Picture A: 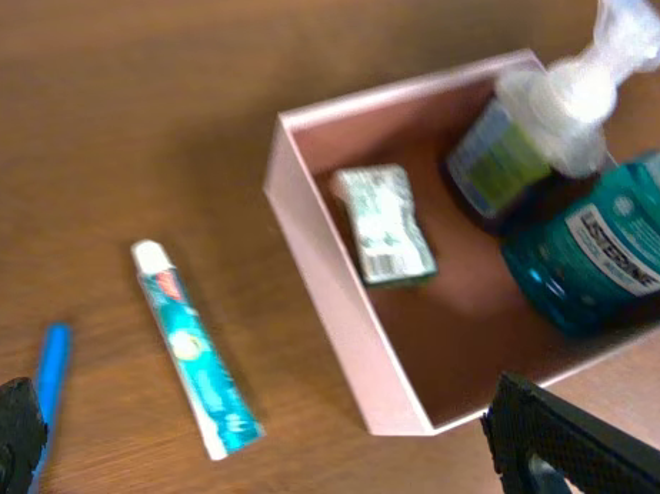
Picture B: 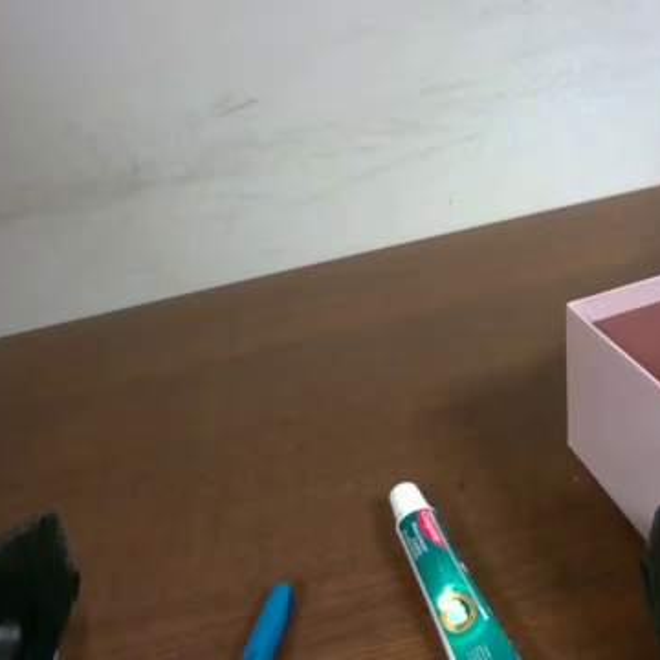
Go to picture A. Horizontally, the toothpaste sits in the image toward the left.
